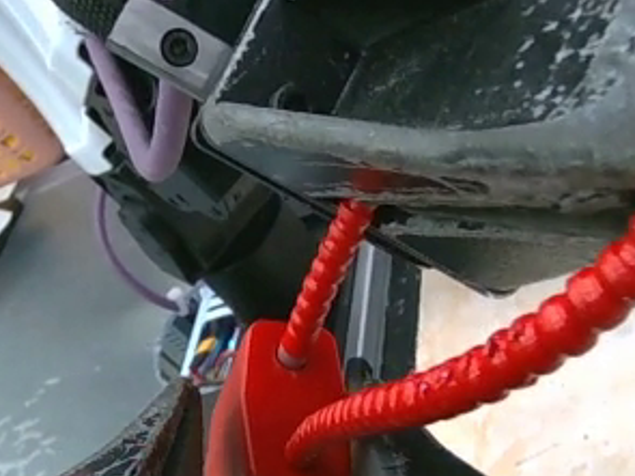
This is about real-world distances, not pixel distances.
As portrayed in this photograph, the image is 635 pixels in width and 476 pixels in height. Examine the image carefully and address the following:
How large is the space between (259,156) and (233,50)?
22mm

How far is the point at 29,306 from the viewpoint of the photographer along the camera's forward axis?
0.671m

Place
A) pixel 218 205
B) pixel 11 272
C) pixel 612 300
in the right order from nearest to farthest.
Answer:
pixel 612 300 < pixel 218 205 < pixel 11 272

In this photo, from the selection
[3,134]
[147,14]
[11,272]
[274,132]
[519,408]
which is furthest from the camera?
[3,134]

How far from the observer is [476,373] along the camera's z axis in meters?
0.077

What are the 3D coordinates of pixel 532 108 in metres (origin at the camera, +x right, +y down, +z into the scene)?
(0.019, -0.011, 0.074)

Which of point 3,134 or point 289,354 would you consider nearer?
point 289,354

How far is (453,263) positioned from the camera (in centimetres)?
12.8

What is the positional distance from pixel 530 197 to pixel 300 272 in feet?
1.208

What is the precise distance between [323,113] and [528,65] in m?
0.048

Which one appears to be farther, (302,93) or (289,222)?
(289,222)

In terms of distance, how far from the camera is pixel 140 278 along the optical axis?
0.603m

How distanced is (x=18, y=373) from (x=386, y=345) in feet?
1.016

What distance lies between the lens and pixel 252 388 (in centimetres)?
13.8

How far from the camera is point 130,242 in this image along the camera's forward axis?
654mm

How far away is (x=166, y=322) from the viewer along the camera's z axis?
54.7 centimetres

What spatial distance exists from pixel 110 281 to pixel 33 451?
0.142 m

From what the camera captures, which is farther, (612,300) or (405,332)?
(405,332)

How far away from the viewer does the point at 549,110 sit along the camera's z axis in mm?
71

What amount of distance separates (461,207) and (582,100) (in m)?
0.034

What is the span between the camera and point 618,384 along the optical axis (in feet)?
1.128

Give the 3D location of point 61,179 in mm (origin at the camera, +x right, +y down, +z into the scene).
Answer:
(-247, -56, 811)

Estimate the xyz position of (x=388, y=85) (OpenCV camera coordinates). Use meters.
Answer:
(0.009, -0.020, 0.110)
